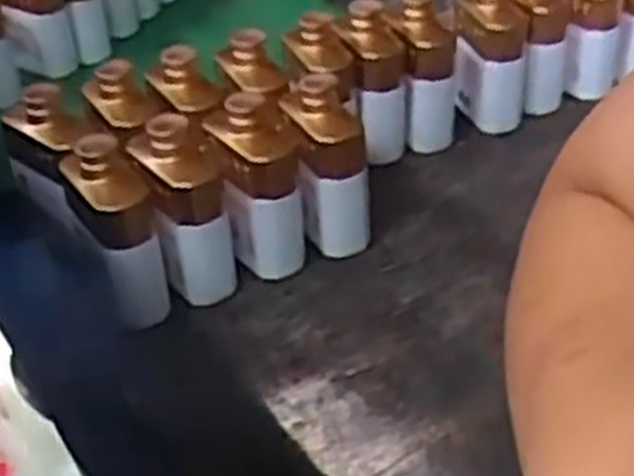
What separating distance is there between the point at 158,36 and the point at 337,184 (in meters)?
0.783

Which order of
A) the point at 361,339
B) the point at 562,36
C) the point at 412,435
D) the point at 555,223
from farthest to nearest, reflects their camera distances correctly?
the point at 562,36
the point at 361,339
the point at 412,435
the point at 555,223

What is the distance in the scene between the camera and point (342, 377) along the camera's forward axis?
2.961 feet

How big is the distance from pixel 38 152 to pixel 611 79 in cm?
70.4

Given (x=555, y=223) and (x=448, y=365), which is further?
(x=448, y=365)

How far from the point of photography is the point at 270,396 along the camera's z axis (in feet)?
2.895

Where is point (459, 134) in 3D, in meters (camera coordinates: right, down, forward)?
(0.169, -0.121, 1.230)

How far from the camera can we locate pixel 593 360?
0.244 m

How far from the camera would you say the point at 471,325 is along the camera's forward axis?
3.121 ft

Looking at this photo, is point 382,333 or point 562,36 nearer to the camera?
point 382,333

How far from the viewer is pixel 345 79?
3.627 feet

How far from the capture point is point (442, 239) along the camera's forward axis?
106.9 cm

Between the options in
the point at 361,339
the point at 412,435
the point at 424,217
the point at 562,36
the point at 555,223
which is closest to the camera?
the point at 555,223

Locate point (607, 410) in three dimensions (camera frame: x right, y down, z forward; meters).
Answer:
(0.063, 0.037, 0.219)

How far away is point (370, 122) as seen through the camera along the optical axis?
1172mm

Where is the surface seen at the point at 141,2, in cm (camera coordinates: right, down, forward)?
(-27.1, -36.4, 163.4)

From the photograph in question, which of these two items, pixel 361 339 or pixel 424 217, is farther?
pixel 424 217

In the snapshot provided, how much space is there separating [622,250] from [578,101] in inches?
41.08

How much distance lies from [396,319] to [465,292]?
7.5 cm

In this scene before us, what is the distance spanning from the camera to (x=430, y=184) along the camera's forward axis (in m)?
1.171

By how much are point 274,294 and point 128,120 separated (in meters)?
0.226

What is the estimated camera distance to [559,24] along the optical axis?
1.236m

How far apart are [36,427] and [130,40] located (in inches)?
50.34
